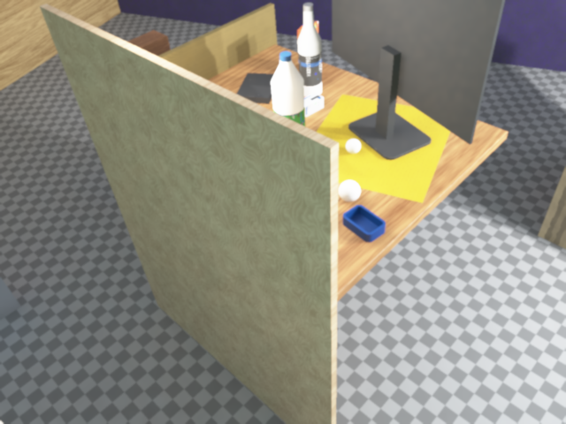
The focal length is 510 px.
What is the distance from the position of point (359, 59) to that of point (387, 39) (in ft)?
0.543

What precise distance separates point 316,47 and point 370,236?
28.18 inches

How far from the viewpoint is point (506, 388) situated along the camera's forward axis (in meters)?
1.908

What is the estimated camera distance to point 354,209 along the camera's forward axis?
1300 mm

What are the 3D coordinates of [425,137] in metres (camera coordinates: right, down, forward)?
(0.425, -0.222, 1.524)

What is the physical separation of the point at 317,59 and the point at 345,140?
1.004ft

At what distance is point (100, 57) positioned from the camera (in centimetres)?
127.1

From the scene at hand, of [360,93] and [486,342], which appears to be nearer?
[360,93]

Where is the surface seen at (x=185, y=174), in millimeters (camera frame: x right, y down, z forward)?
(-247, -95, 1292)

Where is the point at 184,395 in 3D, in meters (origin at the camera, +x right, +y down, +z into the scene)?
(-0.380, 0.708, 1.975)

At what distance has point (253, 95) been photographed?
1.735 meters

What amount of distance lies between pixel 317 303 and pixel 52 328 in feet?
5.124

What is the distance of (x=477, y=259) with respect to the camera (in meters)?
2.363

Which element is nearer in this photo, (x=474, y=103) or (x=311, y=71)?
(x=474, y=103)

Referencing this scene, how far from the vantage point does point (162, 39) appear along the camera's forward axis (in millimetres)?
2305

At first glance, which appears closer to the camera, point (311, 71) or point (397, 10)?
point (397, 10)

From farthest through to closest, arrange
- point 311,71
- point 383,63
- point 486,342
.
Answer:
point 486,342, point 311,71, point 383,63

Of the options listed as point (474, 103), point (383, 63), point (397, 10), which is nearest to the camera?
point (474, 103)

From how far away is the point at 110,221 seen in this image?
271.7 cm

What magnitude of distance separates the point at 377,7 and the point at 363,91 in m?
0.408

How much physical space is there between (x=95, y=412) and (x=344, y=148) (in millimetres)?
1376

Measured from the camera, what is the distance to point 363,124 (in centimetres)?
159.2

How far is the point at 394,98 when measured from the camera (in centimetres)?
144.3
